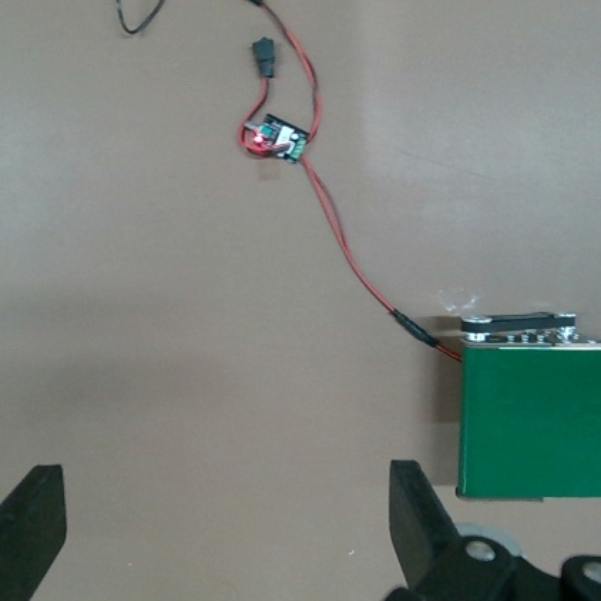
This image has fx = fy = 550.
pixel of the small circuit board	275,140
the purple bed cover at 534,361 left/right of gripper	Purple bed cover not visible
